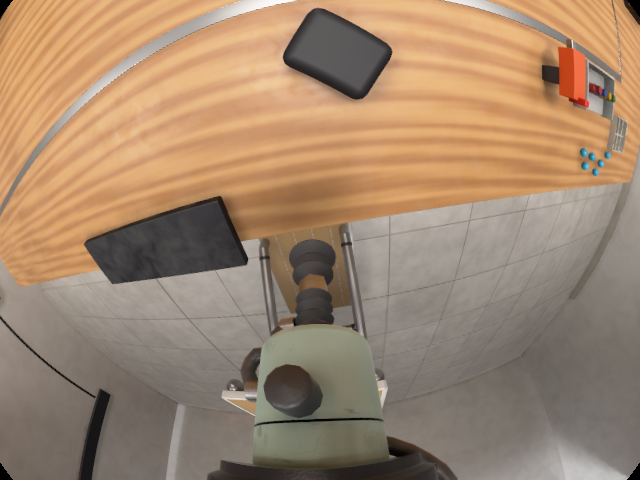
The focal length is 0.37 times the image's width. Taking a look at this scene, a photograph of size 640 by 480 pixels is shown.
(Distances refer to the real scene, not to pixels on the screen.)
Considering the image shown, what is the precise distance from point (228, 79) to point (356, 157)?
234mm

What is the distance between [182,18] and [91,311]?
11.511 feet

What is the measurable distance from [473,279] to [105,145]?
2.360m

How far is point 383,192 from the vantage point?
1.293 feet

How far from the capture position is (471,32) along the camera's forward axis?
0.707 feet

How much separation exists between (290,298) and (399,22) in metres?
1.503

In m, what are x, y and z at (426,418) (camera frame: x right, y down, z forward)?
(2.230, 3.737, 3.565)

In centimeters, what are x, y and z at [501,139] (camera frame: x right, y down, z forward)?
(34.8, -19.3, 32.7)

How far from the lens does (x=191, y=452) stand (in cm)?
334.3

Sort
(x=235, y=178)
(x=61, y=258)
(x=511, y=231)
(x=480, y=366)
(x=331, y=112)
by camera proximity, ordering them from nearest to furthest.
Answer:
(x=331, y=112), (x=235, y=178), (x=61, y=258), (x=511, y=231), (x=480, y=366)

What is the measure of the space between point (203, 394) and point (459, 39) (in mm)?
5288

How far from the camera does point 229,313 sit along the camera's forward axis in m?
1.831

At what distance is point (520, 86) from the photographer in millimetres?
258

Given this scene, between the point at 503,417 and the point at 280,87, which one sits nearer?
the point at 280,87

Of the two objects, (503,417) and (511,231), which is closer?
(511,231)

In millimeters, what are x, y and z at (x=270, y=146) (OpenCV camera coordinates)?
(-76, -144, 338)

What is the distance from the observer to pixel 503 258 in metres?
1.636

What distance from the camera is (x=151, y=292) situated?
5.475ft

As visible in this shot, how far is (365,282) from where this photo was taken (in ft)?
5.459

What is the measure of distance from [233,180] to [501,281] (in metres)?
2.494

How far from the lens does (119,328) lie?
6.902 ft

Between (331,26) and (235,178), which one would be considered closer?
(331,26)

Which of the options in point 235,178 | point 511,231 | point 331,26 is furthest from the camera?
point 511,231
